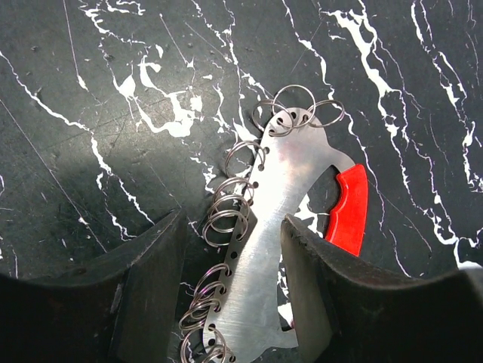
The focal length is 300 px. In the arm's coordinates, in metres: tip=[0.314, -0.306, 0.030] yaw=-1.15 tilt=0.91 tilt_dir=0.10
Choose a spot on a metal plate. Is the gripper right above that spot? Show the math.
Metal plate: pixel (300, 155)
Where the gripper would land: (224, 218)
Gap right in the picture ≈ 0.046 m
Gap up in the picture ≈ 0.035 m
Picture right, in the arm's axes = (cos(yaw), sin(yaw)) = (cos(-1.15), sin(-1.15)) = (0.408, -0.913)
Picture up, in the arm's axes = (-sin(yaw), cos(yaw)) = (0.913, 0.408)
Move = gap right × picture right + gap up × picture up = 0.046 × (0.408, -0.913) + 0.035 × (0.913, 0.408) = (0.051, -0.028) m
New position = tip + move = (0.314, -0.306) + (0.051, -0.028) = (0.365, -0.334) m
Length of the move = √(0.051² + (-0.028)²) = 0.058 m
Lined up (within 0.02 m)? 0.058 ≥ 0.02, so no
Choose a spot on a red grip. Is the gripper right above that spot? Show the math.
Red grip: pixel (348, 215)
Where the gripper would land: (224, 218)
Gap right in the picture ≈ 0.082 m
Gap up in the picture ≈ -0.001 m
Picture right, in the arm's axes = (cos(yaw), sin(yaw)) = (cos(-1.15), sin(-1.15)) = (0.408, -0.913)
Picture up, in the arm's axes = (-sin(yaw), cos(yaw)) = (0.913, 0.408)
Move = gap right × picture right + gap up × picture up = 0.082 × (0.408, -0.913) + (-0.001) × (0.913, 0.408) = (0.033, -0.075) m
New position = tip + move = (0.314, -0.306) + (0.033, -0.075) = (0.347, -0.381) m
Length of the move = √(0.033² + (-0.075)²) = 0.082 m
Lined up (within 0.02 m)? 0.082 ≥ 0.02, so no
